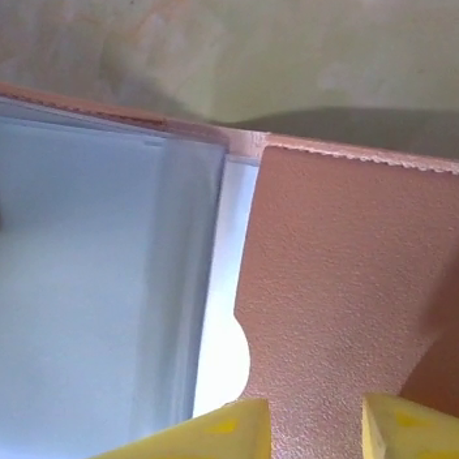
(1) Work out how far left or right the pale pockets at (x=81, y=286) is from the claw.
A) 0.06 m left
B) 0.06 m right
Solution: A
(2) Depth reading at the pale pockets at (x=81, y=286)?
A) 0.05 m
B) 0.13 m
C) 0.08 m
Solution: B
